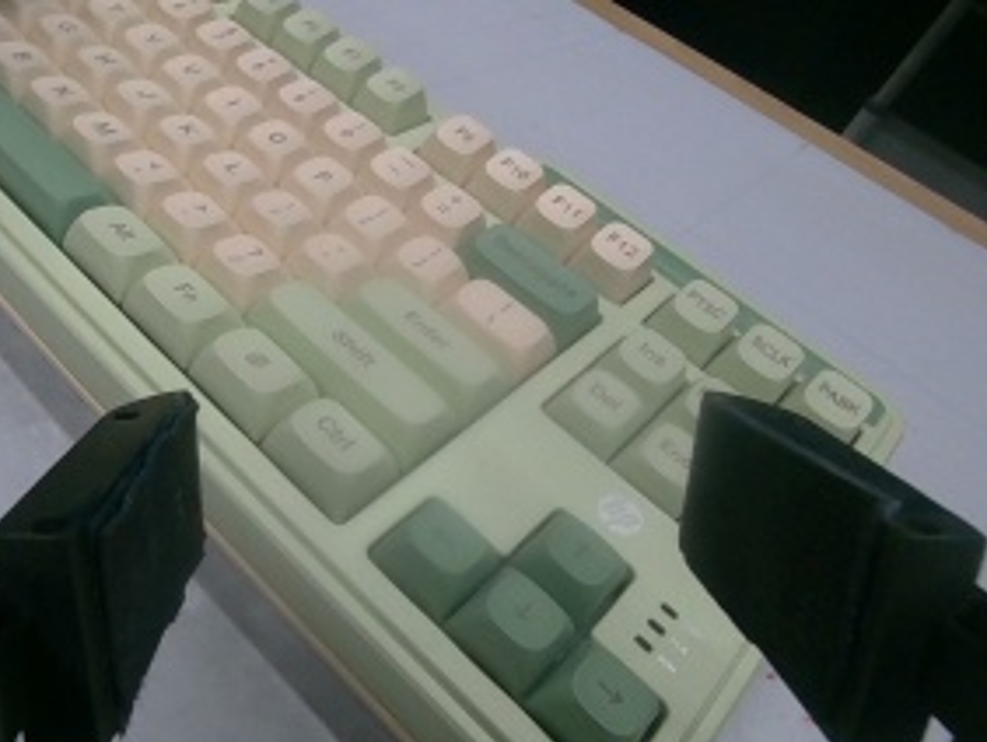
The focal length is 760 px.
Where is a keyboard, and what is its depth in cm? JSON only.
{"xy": [264, 236], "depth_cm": 18.5}
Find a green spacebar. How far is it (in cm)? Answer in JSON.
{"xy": [36, 169], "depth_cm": 17.8}
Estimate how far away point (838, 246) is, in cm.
32.1
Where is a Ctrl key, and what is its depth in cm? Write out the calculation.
Location: (320, 446)
Endpoints: (291, 413), (372, 499)
Apparent size = sqrt((372 - 291)^2 + (499 - 413)^2) = 118 px
Physical size ≈ 2.3 cm
Depth = focal length * physical size / apparent size = 760 * 2.3 / 118 = 14.8 cm
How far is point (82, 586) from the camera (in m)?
0.067
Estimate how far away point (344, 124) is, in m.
0.212
